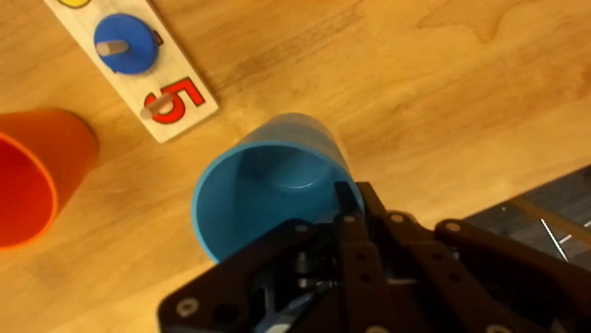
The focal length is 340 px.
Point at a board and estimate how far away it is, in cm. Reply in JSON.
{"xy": [143, 83], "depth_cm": 24.0}
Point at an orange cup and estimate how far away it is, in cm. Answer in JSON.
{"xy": [55, 157], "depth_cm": 20.1}
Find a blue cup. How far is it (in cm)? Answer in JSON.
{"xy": [273, 185], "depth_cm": 22.3}
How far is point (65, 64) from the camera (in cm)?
24.0
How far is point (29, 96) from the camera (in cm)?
24.5
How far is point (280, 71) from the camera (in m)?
0.26
